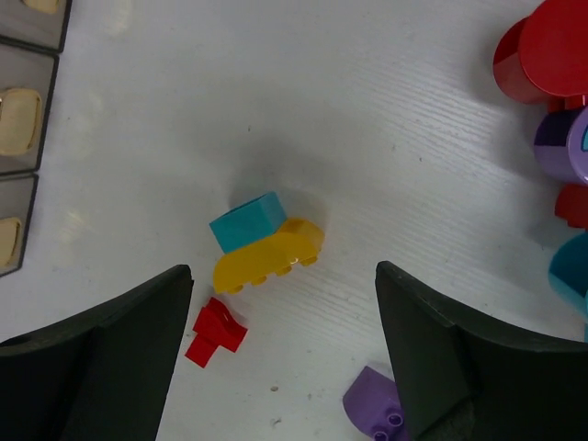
Q1. Would pulling the red round brick @ [542, 60] to the right bring it closer to the centre of the photo?
(a) yes
(b) no
A1. b

Q2. If a portrait-mode effect kept the foreground crisp and blurred the background, which of the red round brick @ [542, 60] or the small red brick @ [216, 332] would end up sharper?
(a) the red round brick
(b) the small red brick
A2. a

Q3. To place a cup beside the cyan brick @ [248, 220] on the side away from the red round brick @ [542, 60], should it go left or right of the cyan brick @ [248, 220] in the image?
(a) left
(b) right
A3. a

Q4. A list of the two items meant to run from right to left was accidentally written left to right. Which item heads that mistaken list, the yellow brick @ [267, 255] or the purple brick @ [377, 409]?
(a) the purple brick
(b) the yellow brick
A4. b

Q5. If the photo were flipped upside down, which of the yellow brick @ [267, 255] or the red round brick @ [542, 60] would end up nearer the bottom edge?
(a) the yellow brick
(b) the red round brick
A5. b

Q6. In a depth image where larger numbers mean farther from the camera, which would have the smaller value, the small red brick @ [216, 332] or the red round brick @ [542, 60]?
(a) the small red brick
(b) the red round brick
A6. b

